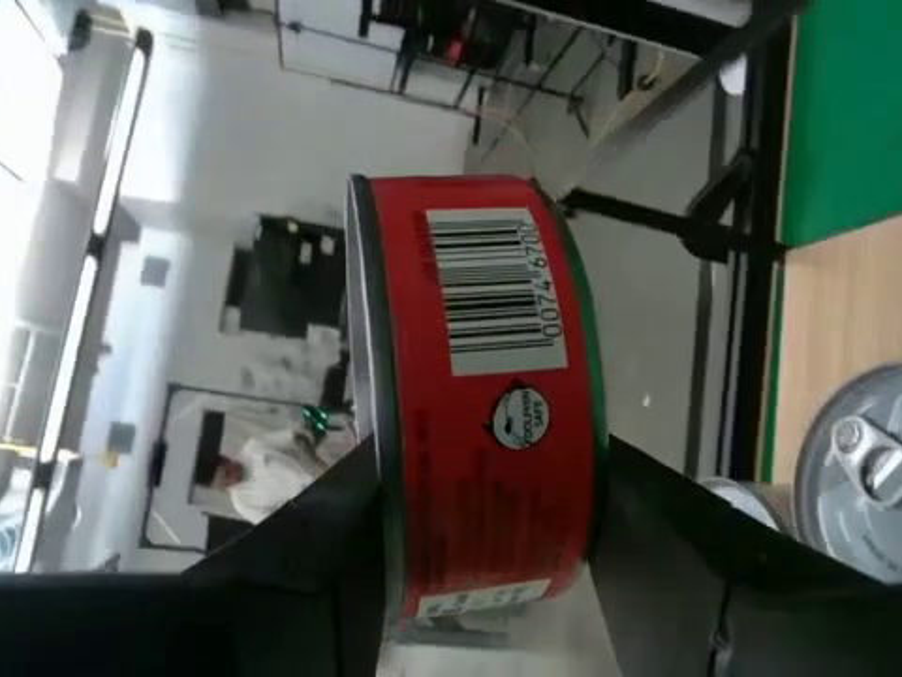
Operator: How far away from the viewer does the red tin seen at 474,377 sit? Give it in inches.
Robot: approx. 3.2 inches
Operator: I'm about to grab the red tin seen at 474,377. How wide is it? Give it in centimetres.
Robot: approx. 3.2 centimetres
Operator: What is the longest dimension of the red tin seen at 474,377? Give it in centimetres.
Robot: approx. 6.9 centimetres
